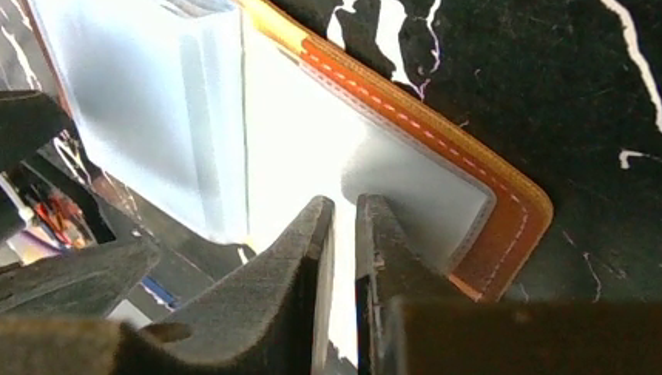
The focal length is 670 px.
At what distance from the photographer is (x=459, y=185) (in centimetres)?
12.5

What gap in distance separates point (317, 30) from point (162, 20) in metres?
0.04

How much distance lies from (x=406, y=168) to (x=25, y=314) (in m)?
0.09

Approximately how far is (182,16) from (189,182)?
60 mm

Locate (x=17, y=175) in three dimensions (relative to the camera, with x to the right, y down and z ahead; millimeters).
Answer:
(-186, -8, 413)

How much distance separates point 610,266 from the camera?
11.5 centimetres

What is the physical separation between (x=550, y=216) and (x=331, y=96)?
0.05m

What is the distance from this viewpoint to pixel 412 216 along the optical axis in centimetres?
14.2

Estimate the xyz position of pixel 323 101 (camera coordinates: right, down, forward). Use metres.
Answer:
(-0.001, -0.018, 0.139)

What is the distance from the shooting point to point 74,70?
0.18m

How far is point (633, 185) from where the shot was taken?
100 mm

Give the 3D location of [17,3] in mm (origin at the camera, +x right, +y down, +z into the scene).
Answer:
(-114, -67, 247)

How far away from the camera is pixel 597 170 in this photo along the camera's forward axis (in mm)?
103

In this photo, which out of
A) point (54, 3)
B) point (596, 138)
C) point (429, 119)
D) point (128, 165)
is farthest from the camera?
point (128, 165)

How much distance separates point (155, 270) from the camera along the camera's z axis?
36.0cm

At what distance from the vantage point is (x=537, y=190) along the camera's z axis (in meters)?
0.11

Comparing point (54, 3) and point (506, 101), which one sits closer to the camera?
point (506, 101)

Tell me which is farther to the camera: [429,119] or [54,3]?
[54,3]

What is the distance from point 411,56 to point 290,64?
3.0 centimetres

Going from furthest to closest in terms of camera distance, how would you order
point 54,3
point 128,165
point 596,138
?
1. point 128,165
2. point 54,3
3. point 596,138

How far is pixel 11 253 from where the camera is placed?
48.1cm

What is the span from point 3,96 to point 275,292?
0.14m

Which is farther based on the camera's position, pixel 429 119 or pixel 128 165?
pixel 128 165
